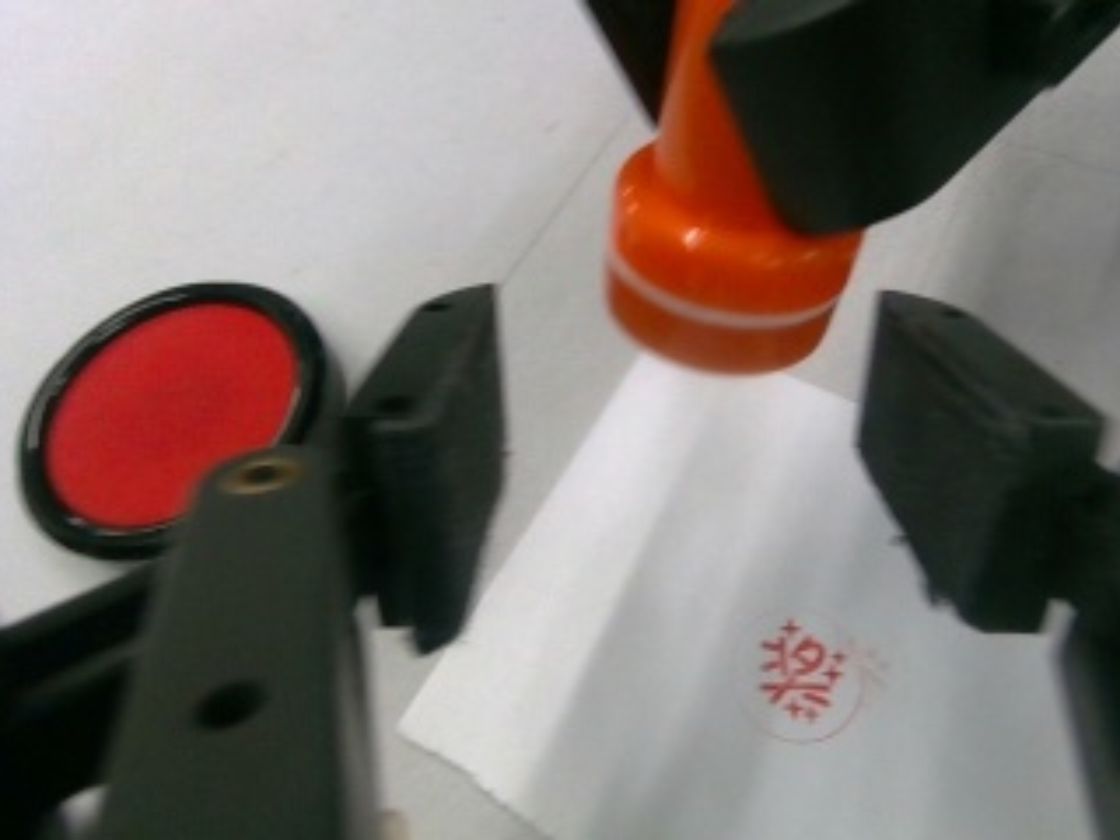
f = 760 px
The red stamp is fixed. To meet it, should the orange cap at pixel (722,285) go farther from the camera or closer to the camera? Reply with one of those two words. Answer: farther
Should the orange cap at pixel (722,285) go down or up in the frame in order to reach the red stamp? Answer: down
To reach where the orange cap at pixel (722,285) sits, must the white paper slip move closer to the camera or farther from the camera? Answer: closer
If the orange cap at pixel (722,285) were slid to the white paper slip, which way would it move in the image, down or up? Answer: down
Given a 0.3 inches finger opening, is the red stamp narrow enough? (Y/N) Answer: N
